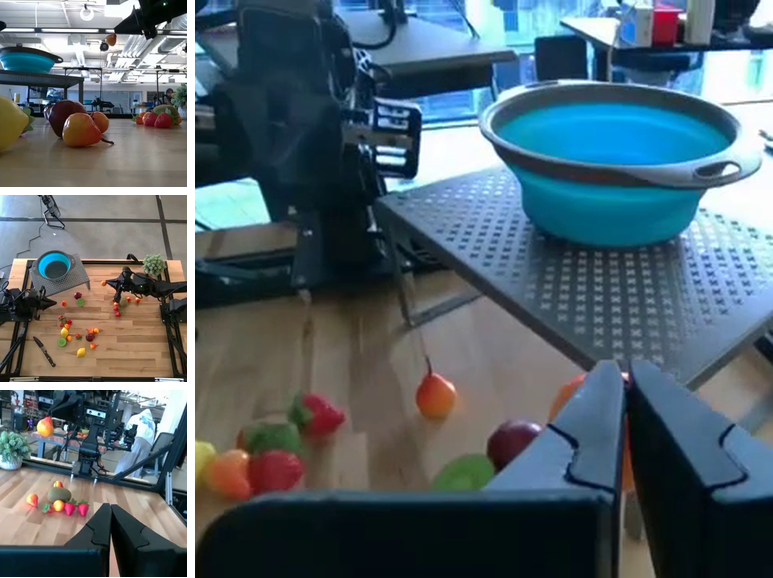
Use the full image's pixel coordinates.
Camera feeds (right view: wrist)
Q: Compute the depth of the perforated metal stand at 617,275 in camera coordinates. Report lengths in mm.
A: 347 millimeters
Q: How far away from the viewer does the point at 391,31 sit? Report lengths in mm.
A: 1069 millimeters
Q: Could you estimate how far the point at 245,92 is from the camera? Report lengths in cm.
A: 37.1 centimeters
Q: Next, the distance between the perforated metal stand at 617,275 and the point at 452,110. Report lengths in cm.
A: 327.9 centimeters
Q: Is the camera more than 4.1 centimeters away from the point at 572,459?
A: yep
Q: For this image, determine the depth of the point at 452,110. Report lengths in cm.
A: 341.1 centimeters
